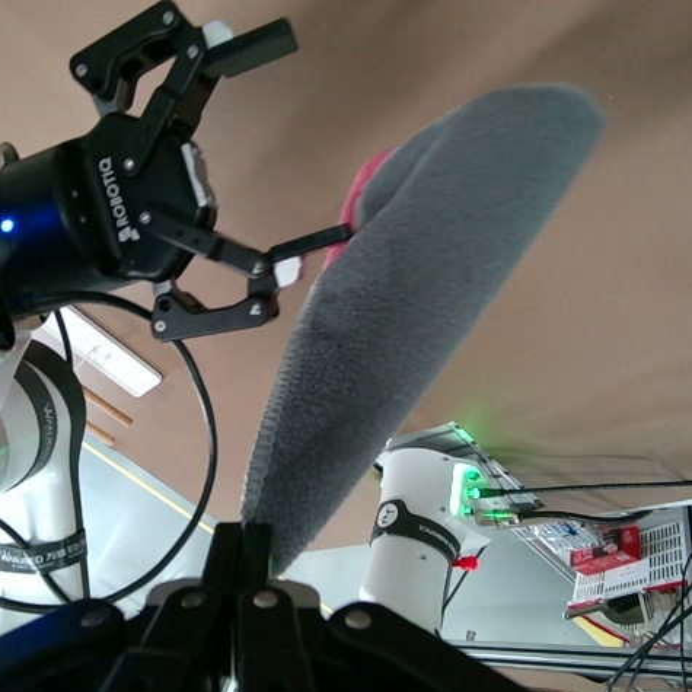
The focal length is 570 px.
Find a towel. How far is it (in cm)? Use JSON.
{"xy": [411, 278], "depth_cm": 18.7}
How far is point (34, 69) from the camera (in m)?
0.62
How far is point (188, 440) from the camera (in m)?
1.16
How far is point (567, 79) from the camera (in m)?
0.44
